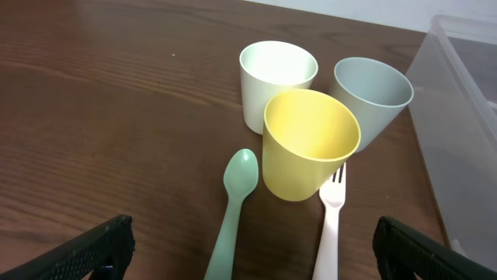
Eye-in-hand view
(1) side-to-side offset of the yellow cup from fingertips
[a] right 0.061 m
[b] left 0.061 m
Solution: [a] right 0.061 m
(2) how far do I still have to push forward to be even with the yellow cup
[a] 0.152 m
[b] 0.620 m
[c] 0.075 m
[d] 0.307 m
Solution: [a] 0.152 m
(3) What left-right shift would put the TCP in line with the teal spoon?
Solution: left 0.007 m
(4) Forward gap along the gripper's axis between gripper tips and the teal spoon?
[a] 0.075 m
[b] 0.142 m
Solution: [b] 0.142 m
